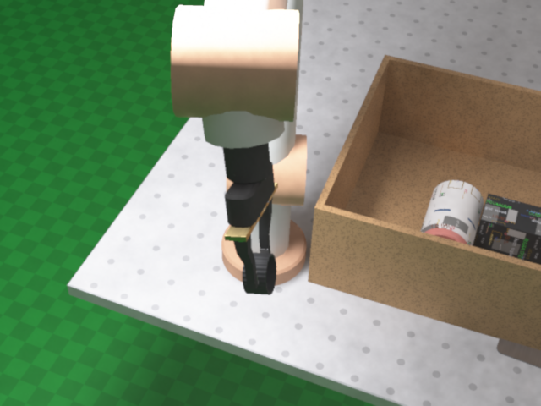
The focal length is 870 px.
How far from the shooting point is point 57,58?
3.138 metres

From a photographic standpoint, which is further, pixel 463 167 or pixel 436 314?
pixel 463 167

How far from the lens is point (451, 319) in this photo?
4.359ft

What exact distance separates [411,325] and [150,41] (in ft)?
7.069

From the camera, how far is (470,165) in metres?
1.584

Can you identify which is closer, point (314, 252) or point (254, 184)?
point (254, 184)

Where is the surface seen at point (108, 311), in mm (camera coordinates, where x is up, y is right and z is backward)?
(-294, -439, -2364)

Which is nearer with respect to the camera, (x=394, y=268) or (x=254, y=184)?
(x=254, y=184)

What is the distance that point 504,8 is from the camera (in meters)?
1.947

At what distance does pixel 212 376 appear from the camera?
2230 millimetres

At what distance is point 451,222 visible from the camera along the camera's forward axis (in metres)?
1.367

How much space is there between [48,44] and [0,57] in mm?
178

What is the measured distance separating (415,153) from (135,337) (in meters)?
1.042

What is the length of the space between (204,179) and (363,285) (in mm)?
366

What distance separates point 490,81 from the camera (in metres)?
1.485

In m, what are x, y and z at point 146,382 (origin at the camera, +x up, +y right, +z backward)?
(-0.456, -0.314, -2.212)

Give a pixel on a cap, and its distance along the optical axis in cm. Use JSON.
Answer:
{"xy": [263, 274], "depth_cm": 90.5}

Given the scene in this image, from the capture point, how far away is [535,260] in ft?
4.598
